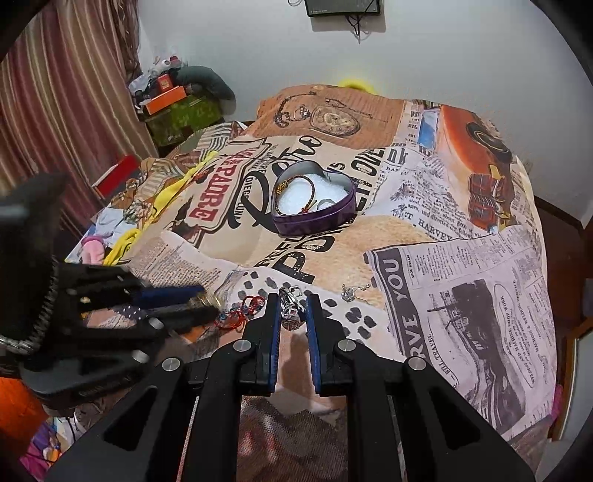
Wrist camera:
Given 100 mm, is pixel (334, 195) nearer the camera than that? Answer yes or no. no
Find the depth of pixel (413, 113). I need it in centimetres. roughly 53.0 cm
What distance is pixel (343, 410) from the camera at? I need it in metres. roughly 0.113 m
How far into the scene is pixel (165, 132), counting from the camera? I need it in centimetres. roughly 135.1 cm
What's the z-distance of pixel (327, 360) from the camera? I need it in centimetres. roughly 7.4 cm
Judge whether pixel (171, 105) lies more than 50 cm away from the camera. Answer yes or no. yes
